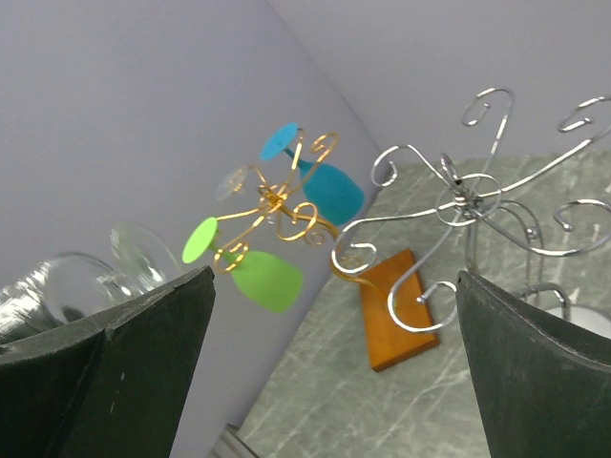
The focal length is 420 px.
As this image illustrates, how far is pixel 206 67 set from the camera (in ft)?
2.54

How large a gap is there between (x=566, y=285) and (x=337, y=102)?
0.62 metres

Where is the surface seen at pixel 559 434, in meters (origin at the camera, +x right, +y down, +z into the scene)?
(0.047, 0.038, 0.072)

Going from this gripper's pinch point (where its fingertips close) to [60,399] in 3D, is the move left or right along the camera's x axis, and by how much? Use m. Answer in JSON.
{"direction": "left", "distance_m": 0.052}

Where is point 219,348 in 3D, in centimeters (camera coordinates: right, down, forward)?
(-16.4, 23.1, 82.1)

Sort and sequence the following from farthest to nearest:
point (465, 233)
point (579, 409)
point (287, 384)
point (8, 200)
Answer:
point (287, 384)
point (465, 233)
point (8, 200)
point (579, 409)

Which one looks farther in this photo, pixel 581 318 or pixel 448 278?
pixel 448 278

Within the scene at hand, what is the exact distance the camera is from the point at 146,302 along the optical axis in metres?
0.11

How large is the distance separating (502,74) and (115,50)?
633 mm

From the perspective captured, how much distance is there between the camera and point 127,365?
0.10 metres

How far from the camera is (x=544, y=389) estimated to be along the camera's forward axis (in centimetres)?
7.7

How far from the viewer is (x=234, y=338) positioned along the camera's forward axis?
839 millimetres

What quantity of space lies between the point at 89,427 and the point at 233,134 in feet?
2.51

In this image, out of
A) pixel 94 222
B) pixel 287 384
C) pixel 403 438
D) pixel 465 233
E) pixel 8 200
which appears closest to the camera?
pixel 403 438

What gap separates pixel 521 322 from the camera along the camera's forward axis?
0.294ft

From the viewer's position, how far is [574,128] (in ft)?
2.09

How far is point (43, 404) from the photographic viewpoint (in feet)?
0.24

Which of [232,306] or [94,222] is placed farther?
[232,306]

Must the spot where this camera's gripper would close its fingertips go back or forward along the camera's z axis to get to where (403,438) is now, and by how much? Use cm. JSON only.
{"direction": "forward", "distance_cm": 43.3}

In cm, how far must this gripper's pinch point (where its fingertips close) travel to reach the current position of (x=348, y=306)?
69.7

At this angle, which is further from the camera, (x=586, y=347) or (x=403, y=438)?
(x=403, y=438)

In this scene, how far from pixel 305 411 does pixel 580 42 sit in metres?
0.73

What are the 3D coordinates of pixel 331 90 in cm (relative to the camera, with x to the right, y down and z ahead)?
(6.2, -31.7, 94.2)

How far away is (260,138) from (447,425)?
60.9cm

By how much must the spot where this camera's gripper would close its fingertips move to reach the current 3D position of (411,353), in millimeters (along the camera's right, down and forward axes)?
(161, 181, 499)

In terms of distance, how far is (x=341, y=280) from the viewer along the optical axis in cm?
89.5

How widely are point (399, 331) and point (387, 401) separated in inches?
4.34
